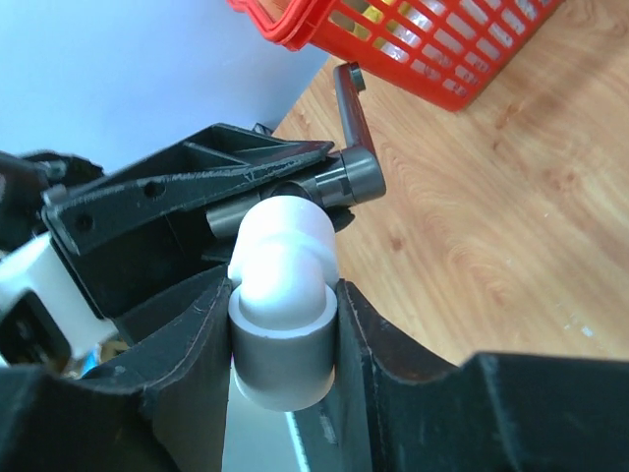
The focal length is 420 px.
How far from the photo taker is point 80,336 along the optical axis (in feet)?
0.63

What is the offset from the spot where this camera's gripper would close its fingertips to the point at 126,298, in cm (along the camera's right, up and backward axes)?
(-7.2, -1.2, -4.4)

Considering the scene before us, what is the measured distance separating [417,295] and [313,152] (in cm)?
29.9

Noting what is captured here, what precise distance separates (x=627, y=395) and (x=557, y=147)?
40.1 cm

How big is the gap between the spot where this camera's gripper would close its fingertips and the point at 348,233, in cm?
39.9

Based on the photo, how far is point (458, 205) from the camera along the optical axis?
0.44 metres

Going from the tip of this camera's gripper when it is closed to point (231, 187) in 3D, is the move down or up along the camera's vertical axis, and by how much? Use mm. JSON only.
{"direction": "up", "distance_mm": 39}

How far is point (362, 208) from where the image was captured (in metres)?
0.54

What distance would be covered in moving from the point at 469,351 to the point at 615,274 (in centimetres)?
13.0

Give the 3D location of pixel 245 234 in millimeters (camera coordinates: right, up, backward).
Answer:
(-23, 1, -141)

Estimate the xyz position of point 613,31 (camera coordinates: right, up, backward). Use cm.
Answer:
(24.9, 17.0, -36.7)

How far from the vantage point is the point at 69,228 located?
0.17m

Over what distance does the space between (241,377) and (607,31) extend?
41.9cm

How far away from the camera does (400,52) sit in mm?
365

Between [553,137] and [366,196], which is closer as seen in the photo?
[366,196]

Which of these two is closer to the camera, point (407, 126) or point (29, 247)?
point (29, 247)

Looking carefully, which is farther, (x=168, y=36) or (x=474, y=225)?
(x=168, y=36)

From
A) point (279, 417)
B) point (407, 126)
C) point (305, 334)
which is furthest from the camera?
point (279, 417)

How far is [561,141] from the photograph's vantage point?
376 millimetres

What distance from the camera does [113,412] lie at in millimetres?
47

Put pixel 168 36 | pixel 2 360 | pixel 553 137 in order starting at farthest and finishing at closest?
pixel 168 36
pixel 553 137
pixel 2 360

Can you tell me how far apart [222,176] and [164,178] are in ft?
0.08

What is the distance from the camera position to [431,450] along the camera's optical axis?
0.05 meters

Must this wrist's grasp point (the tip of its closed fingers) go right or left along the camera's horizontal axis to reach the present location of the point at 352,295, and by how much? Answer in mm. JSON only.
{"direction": "right", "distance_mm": 27}

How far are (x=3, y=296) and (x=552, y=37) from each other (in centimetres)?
47.3

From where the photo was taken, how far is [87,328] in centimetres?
19.5

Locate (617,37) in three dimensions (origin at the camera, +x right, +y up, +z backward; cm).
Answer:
(25.0, 16.4, -36.4)
